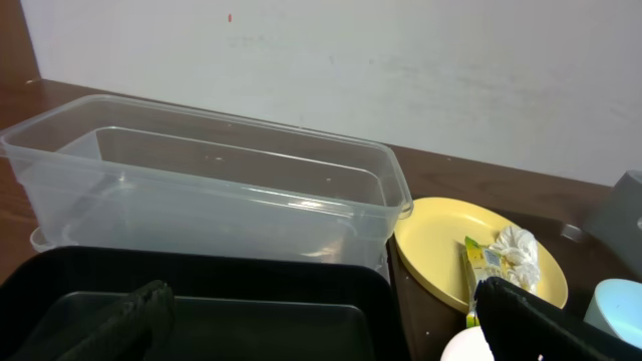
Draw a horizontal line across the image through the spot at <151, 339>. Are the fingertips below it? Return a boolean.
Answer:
False
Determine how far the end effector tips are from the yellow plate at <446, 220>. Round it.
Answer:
36 cm
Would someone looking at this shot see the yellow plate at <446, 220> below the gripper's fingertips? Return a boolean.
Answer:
False
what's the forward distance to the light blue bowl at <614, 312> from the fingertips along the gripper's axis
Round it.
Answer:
15 cm
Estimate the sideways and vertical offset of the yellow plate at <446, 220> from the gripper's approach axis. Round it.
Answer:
Right by 16 cm / down by 16 cm
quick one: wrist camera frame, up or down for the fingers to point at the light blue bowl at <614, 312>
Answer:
Down
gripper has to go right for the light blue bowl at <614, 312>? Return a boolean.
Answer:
True
